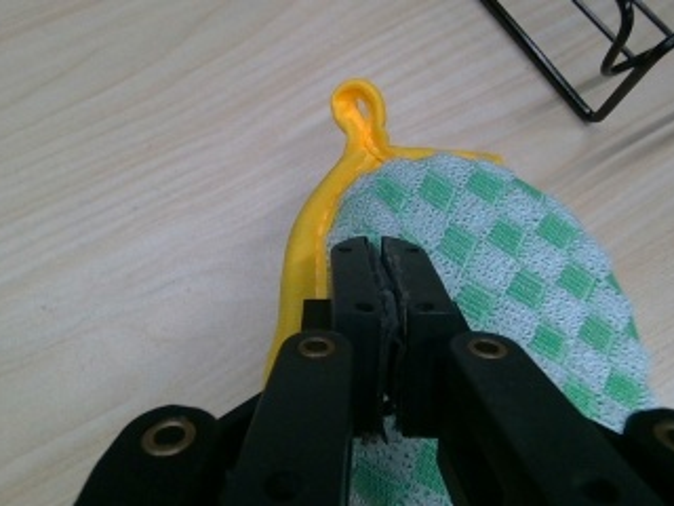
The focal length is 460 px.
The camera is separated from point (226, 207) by 17cm.
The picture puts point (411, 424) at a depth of 8cm.
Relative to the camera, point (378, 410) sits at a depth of 8cm.
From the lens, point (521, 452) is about 5cm away.
